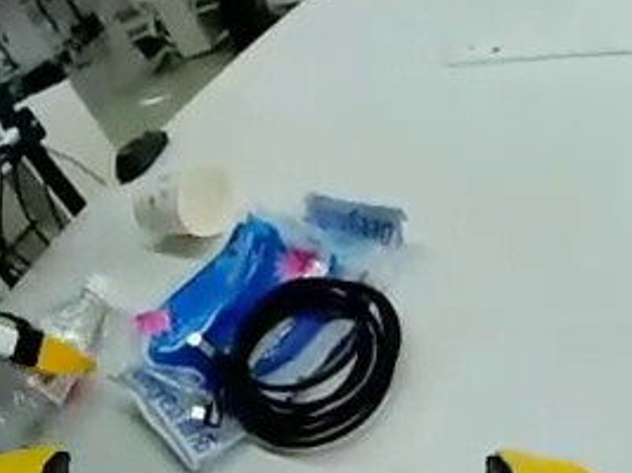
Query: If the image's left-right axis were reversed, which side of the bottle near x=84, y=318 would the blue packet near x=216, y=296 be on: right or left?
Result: left
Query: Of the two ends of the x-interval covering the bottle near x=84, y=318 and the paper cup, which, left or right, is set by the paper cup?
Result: right
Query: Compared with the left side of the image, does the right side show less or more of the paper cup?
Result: less
